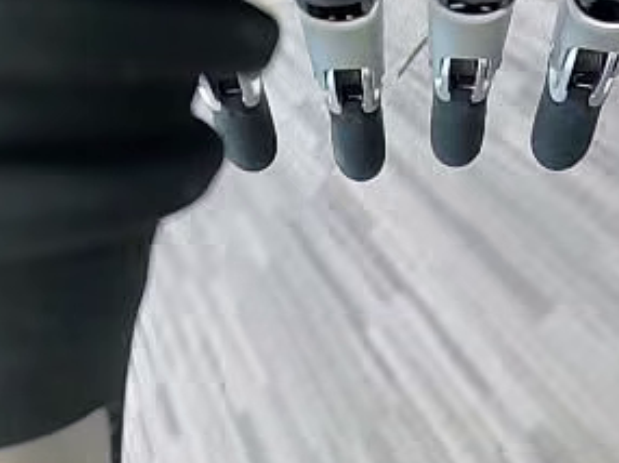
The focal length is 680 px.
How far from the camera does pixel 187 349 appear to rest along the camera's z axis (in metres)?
1.27

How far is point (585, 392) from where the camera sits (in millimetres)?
728

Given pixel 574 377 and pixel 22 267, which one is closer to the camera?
pixel 22 267

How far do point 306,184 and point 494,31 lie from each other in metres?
1.07

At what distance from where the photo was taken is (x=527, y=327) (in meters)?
0.81

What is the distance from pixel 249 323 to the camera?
1173 millimetres

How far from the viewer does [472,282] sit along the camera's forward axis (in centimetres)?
89.3

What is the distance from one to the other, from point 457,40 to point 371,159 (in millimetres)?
55

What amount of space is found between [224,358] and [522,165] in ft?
1.96

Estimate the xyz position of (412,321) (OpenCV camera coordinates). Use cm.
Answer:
(14.3, 12.5, 93.3)

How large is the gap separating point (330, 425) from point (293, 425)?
2.93 inches

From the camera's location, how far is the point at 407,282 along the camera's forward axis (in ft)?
3.18

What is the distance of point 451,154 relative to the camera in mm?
222

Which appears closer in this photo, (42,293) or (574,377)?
(42,293)

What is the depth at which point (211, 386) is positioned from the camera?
1.18 metres

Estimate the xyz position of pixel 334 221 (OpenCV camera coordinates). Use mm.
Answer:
(41, -14, 1135)

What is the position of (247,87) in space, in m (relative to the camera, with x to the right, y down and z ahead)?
(-0.012, -0.027, 0.135)

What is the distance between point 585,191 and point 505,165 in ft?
0.43

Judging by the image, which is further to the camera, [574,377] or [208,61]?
[574,377]

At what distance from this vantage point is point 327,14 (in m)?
0.14

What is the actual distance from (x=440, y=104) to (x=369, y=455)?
30.31 inches
